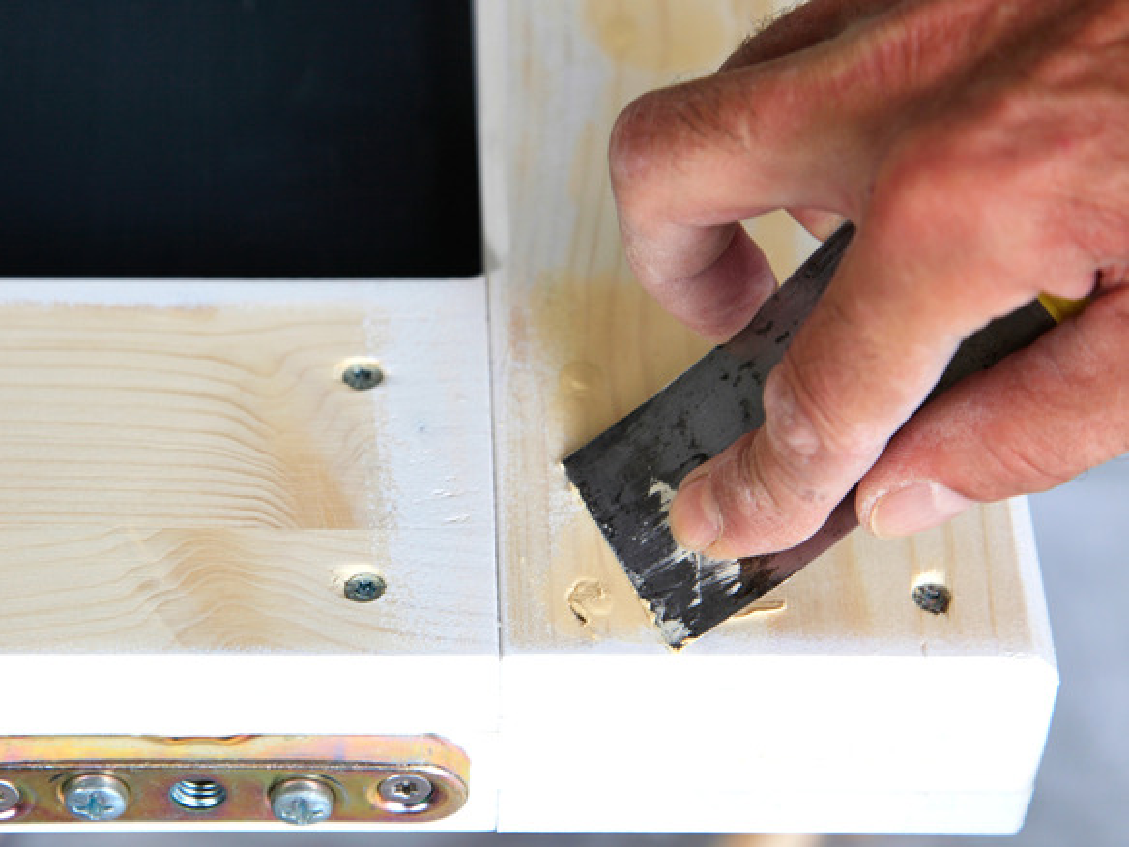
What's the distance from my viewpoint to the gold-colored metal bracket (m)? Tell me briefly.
Around 0.380 m.

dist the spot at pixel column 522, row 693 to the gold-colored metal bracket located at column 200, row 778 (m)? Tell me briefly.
Straight line: 0.056 m.

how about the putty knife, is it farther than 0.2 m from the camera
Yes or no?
yes

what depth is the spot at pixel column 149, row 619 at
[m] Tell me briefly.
0.369 m from the camera.

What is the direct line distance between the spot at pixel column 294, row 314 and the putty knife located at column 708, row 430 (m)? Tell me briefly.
Looks like 0.080 m.

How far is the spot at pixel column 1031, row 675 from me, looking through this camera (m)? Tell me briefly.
Looks like 0.368 m.

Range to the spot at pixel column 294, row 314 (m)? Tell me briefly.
About 0.412 m from the camera.

